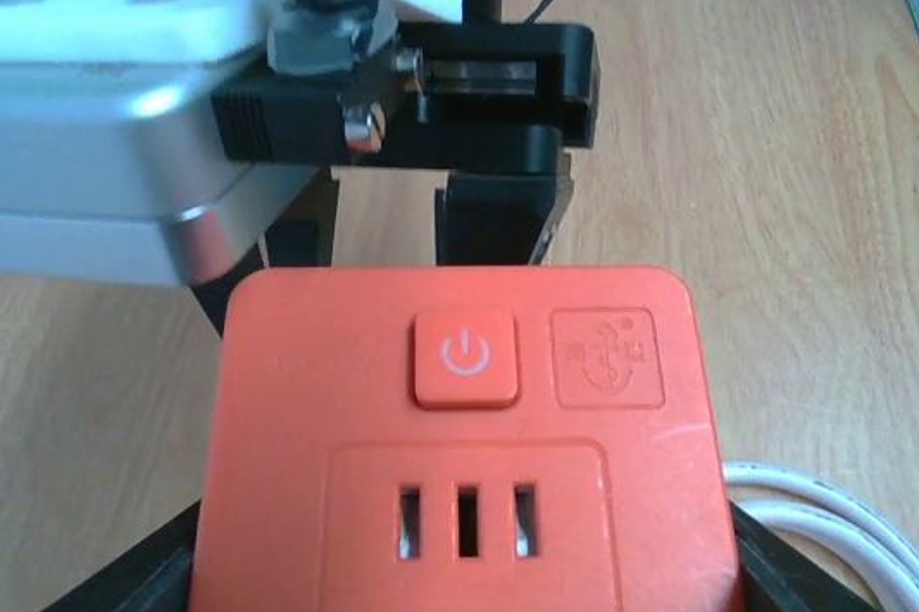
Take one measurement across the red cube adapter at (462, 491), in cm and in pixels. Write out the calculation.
Physical size ≈ 5.7 cm
Edges: (206, 491), (725, 491)
Size in the image = 725 - 206 = 519 px
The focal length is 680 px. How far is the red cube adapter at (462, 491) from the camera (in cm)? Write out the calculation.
Depth = focal length × physical size / size in the image = 680 × 5.7 / 519 = 7.5 cm
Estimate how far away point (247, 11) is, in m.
0.078
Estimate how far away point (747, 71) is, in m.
0.323
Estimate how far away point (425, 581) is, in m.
0.070
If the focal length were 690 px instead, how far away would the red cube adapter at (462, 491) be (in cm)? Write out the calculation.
Depth = focal length × physical size / size in the image = 690 × 5.7 / 519 = 7.6 cm
